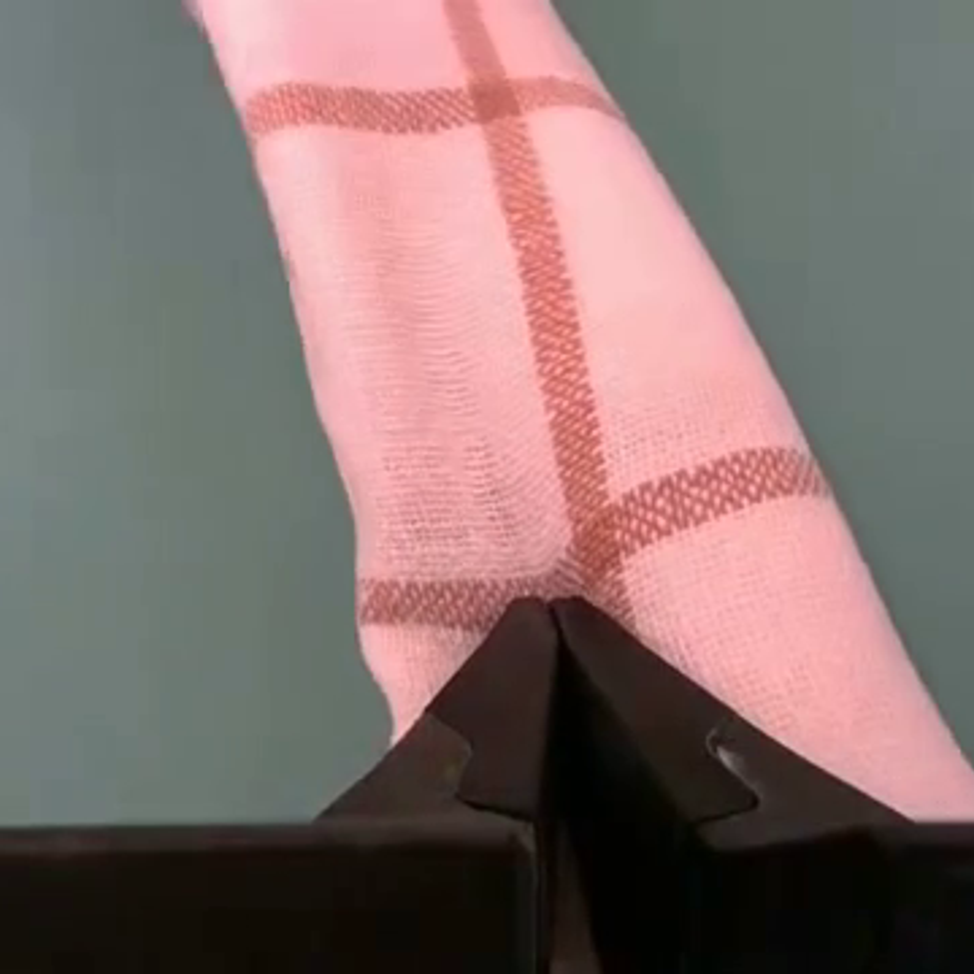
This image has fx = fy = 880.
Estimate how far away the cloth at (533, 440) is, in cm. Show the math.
True size ≈ 5.5 cm
Edges: (359, 531), (748, 329)
Size in the image = √((748 − 359)² + (531 − 329)²) = 438 px
Distance = focal length × true size / size in the image = 880 × 5.5 / 438 = 11.1 cm
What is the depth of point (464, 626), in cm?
10.4
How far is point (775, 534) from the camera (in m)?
0.100
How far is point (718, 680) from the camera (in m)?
0.095
